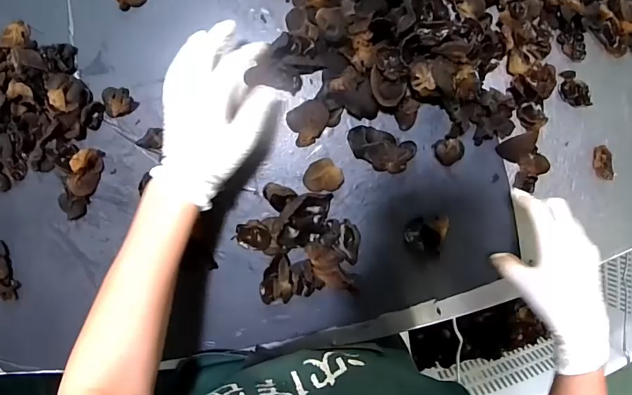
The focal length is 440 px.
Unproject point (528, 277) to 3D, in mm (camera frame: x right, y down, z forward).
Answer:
(182, 70, 336)

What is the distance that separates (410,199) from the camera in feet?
1.442

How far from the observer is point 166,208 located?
334mm

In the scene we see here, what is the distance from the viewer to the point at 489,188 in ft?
1.439

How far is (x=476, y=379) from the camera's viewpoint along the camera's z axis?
33.98 inches

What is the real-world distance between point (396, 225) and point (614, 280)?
2.581ft

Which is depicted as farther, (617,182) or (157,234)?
(617,182)

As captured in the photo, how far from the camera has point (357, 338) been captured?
0.461 metres

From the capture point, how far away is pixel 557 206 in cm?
36.2

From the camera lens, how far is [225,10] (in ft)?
1.346

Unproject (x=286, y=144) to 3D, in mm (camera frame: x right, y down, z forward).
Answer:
(-29, -52, 426)

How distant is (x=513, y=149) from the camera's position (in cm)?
42.3

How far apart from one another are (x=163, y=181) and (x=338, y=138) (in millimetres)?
178

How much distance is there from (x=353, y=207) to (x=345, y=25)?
0.584 feet

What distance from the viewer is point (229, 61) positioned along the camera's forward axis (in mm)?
347

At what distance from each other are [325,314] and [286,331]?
0.047 metres

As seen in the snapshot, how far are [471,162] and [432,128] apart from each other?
0.056 meters

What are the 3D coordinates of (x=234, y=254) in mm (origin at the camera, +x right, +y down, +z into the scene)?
(-83, 60, 443)

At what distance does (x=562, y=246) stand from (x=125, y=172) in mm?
434
